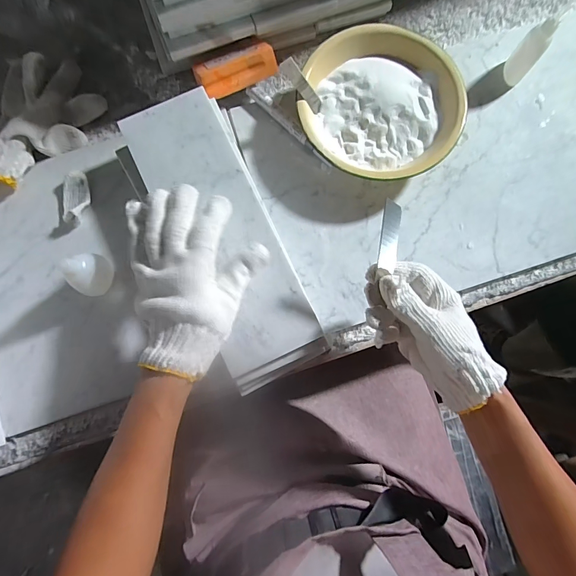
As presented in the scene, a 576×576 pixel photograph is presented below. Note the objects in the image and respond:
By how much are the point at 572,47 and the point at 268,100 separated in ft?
1.396

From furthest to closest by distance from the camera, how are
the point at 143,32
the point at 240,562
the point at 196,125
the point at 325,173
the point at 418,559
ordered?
the point at 143,32, the point at 325,173, the point at 196,125, the point at 240,562, the point at 418,559

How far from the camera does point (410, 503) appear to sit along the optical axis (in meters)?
0.354

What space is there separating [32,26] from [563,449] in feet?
5.181

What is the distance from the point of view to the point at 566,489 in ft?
0.942

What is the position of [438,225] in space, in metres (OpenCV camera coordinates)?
(0.180, -0.075, 0.426)

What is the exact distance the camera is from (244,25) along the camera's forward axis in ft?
1.386

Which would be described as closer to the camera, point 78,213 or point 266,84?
point 78,213

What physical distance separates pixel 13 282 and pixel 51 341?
8.8 cm

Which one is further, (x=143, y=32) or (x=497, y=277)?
(x=143, y=32)

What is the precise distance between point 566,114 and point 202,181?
18.62 inches

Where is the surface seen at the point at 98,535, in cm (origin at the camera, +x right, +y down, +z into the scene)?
(-14.2, 18.5, 26.6)

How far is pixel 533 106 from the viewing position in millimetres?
462

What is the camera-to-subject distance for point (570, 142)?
449mm

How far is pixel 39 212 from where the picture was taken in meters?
0.435

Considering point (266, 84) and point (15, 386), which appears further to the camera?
point (266, 84)

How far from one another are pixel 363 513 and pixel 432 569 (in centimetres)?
13.7

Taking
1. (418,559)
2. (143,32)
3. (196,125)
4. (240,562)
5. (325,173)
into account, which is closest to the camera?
(418,559)

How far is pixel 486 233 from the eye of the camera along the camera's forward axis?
1.393ft

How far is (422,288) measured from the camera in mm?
328

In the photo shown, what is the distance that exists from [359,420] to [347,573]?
220 mm

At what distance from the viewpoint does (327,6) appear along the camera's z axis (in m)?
0.440

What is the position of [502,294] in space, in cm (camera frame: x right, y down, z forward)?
(25.7, 0.7, 42.6)
